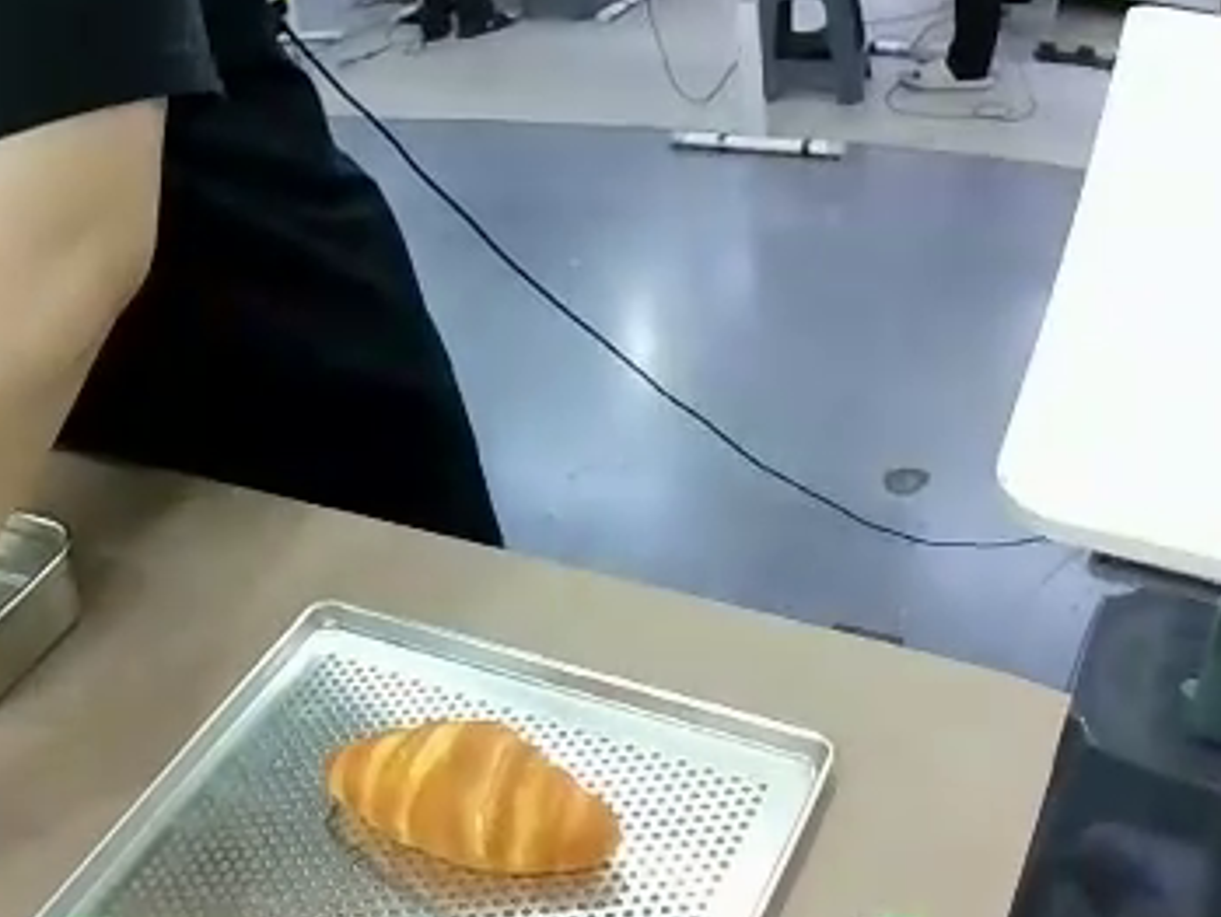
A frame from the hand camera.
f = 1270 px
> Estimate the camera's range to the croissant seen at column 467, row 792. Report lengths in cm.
Approx. 54.5 cm
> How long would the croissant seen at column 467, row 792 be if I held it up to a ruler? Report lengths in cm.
Approx. 12.2 cm
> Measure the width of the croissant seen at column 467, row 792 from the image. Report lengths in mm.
Approx. 65 mm
